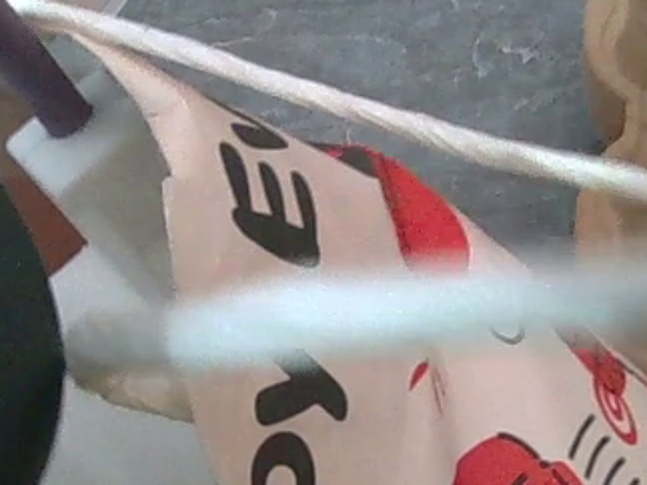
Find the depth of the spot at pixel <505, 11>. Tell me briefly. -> Roughly 47.8 centimetres from the viewpoint.
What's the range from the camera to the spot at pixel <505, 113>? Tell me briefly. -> Estimated at 44.7 centimetres.
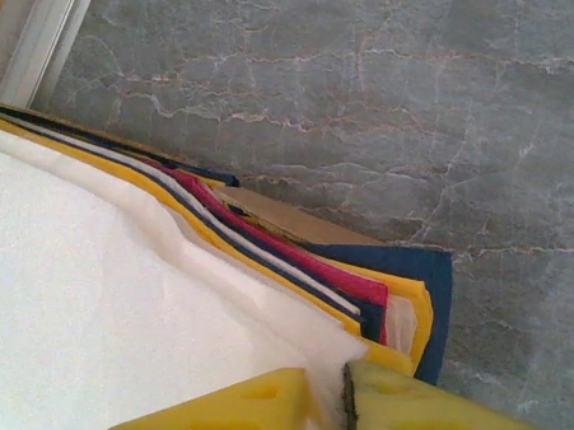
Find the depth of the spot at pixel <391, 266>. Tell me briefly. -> Roughly 10.3 centimetres from the viewpoint.
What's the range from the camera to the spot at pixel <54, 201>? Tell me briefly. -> Estimated at 15.3 centimetres.
